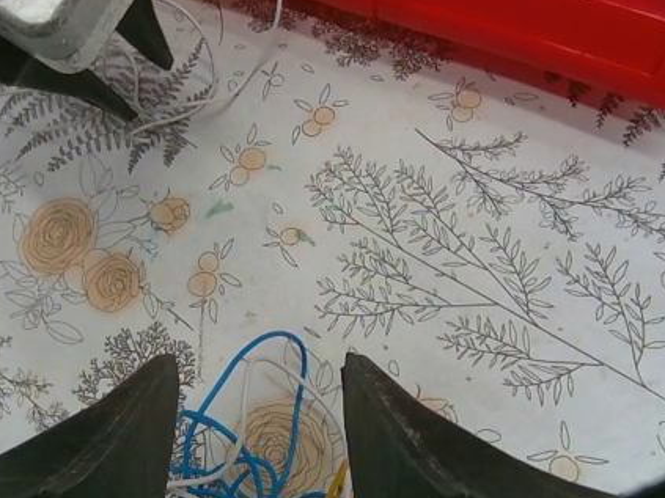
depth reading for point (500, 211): 9.7 in
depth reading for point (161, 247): 10.5 in
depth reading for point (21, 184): 11.6 in
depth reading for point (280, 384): 9.2 in
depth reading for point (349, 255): 9.8 in
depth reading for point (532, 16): 9.1 in
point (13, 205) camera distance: 11.4 in
